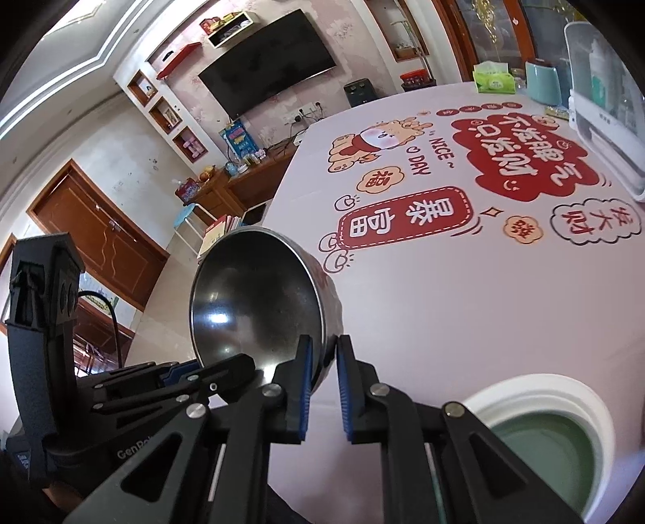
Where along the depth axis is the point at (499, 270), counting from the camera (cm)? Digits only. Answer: 22.5
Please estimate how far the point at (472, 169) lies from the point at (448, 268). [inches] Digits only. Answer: 8.2
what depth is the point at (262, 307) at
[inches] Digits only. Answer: 6.4
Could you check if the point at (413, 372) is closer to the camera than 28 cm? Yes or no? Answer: yes
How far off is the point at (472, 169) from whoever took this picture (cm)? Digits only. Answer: 32.5
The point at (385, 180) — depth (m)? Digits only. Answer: 0.403
